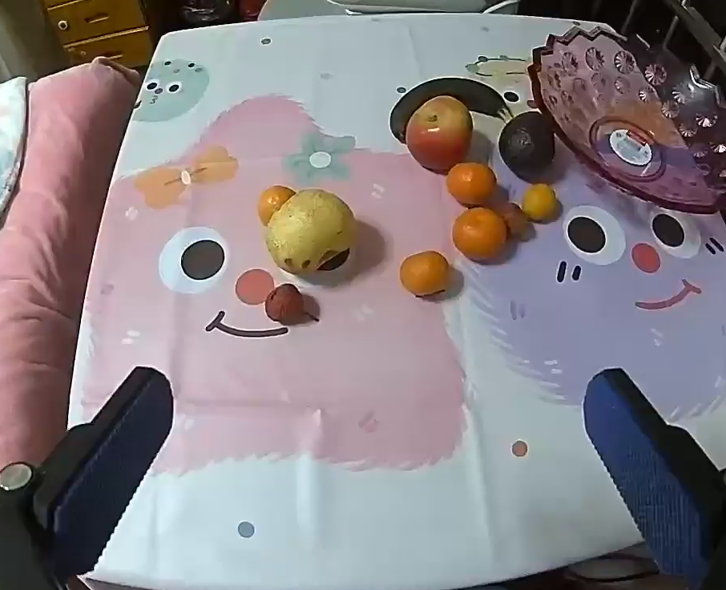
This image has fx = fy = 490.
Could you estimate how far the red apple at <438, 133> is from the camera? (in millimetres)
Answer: About 426 millimeters.
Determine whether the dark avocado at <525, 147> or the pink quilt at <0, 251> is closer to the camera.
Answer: Looks like the dark avocado.
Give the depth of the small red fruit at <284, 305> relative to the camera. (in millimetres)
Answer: I'd say 379 millimeters.
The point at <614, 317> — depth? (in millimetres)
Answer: About 397 millimeters.
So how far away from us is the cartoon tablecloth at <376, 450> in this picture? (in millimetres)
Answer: It's 356 millimeters away.
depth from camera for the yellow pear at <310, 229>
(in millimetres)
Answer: Roughly 367 millimeters.
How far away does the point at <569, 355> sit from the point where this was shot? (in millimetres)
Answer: Somewhere near 384 millimeters.
